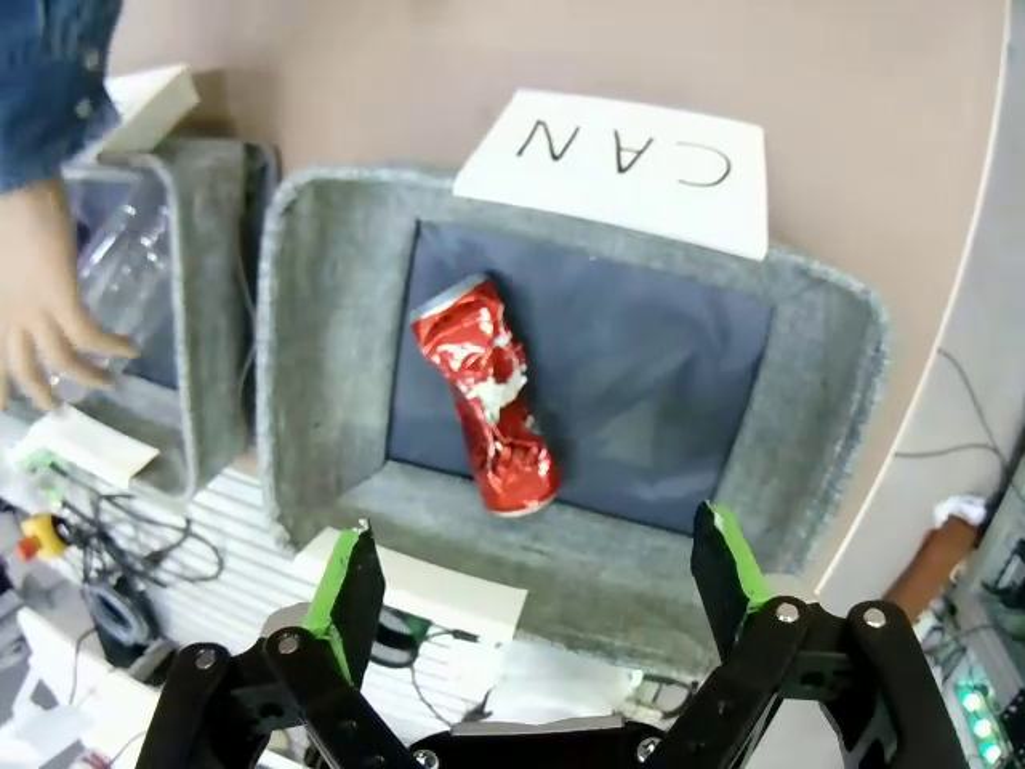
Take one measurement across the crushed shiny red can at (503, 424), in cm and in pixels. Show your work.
Actual size ≈ 13.2 cm
Edge pixels: (448, 291), (538, 508)
Size in the image = sqrt((538 - 448)^2 + (508 - 291)^2) = 235 px
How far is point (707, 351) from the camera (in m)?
0.324
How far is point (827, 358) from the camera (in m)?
0.279
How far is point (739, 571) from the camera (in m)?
0.110
